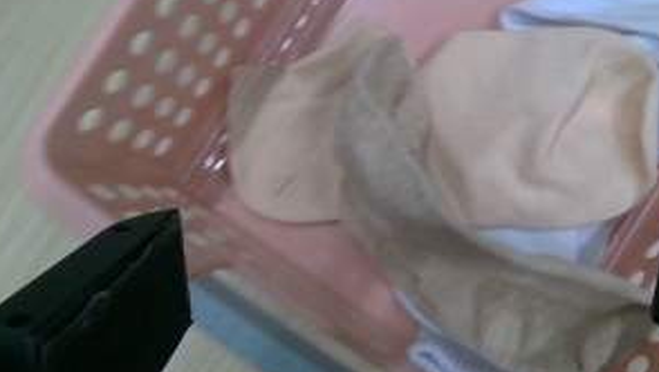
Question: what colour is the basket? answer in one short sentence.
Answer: the basket is pink.

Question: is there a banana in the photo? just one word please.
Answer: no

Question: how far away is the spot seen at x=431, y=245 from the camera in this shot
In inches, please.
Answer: roughly 7.0 inches

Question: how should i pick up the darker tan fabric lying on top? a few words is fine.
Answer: pinch a fold and lift gently

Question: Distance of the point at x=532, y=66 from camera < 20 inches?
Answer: yes

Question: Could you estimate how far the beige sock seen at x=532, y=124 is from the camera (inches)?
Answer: roughly 7.4 inches

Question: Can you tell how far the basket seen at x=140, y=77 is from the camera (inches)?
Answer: roughly 7.0 inches

